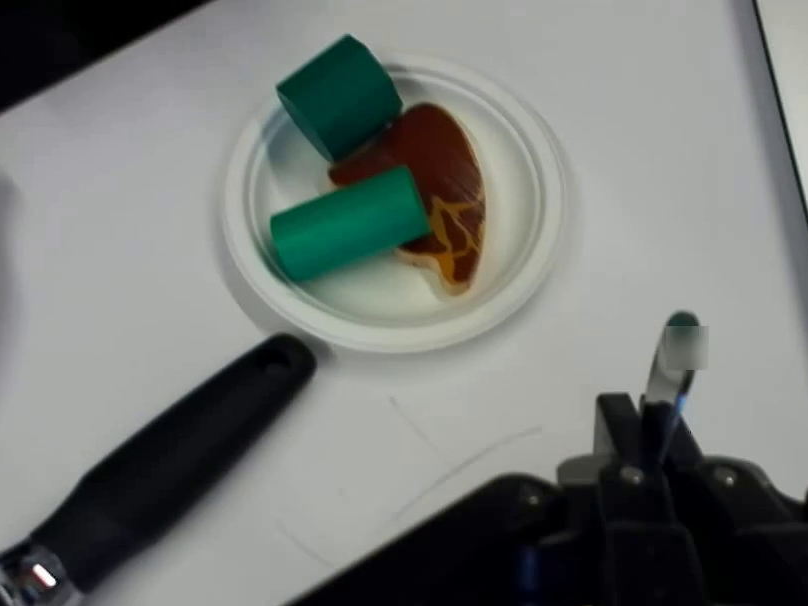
### Suppose the image were accidentally flipped left-to-right. On which side of centre would the black tool handle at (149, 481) then be, left or right?
A) right
B) left
A

### Suppose two grippers wait at opposite side edges of the image. Which one, left or right, has the shorter reach to the black tool handle?
A) left
B) right
A

